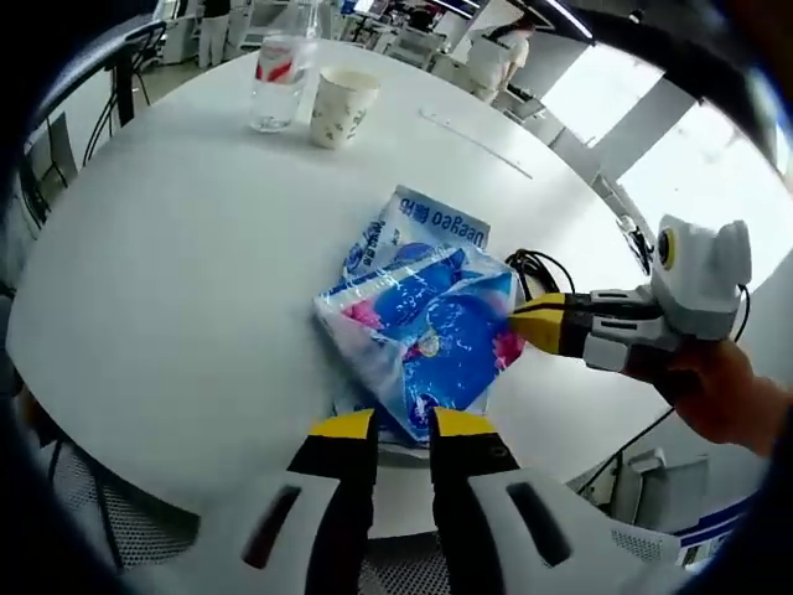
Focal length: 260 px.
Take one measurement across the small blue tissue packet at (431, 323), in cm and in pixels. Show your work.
Actual size ≈ 13.3 cm
Opposite edges: (347, 260), (498, 373)
Size in the image = √((498 − 347)² + (373 − 260)²) = 189 px
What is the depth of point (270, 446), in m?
0.113
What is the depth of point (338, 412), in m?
0.132
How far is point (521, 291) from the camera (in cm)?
25.7
